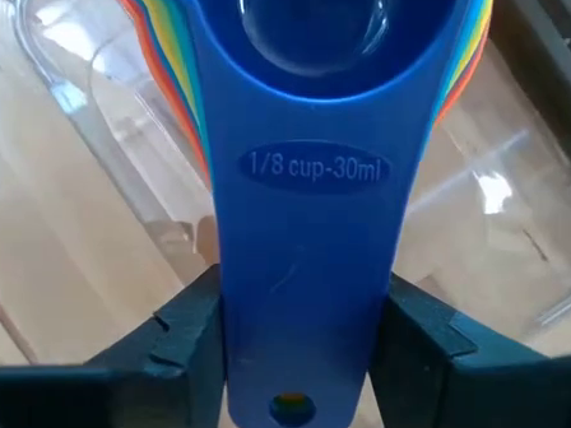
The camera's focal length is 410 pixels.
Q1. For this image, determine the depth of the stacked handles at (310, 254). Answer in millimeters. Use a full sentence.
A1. The stacked handles at (310, 254) has a depth from the camera of 78 millimeters.

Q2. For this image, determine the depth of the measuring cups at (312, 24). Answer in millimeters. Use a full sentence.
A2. The measuring cups at (312, 24) has a depth from the camera of 70 millimeters.

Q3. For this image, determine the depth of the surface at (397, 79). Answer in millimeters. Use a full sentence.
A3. The surface at (397, 79) has a depth from the camera of 67 millimeters.

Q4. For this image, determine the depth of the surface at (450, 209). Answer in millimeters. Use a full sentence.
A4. The surface at (450, 209) has a depth from the camera of 165 millimeters.

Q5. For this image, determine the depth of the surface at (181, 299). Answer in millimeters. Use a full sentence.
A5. The surface at (181, 299) has a depth from the camera of 80 millimeters.

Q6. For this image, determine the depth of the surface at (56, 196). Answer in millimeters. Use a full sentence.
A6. The surface at (56, 196) has a depth from the camera of 155 millimeters.

